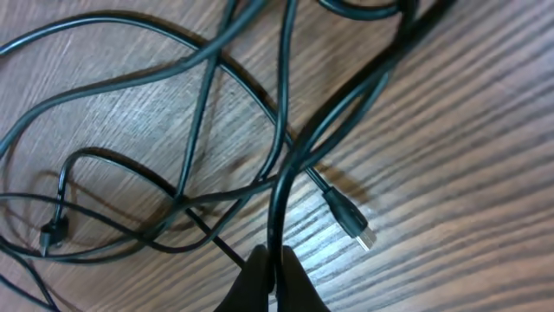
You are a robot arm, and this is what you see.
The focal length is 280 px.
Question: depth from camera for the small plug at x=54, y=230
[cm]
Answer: 18.2

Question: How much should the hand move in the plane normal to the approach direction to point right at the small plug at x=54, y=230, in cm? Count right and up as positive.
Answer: -14.4, -4.9

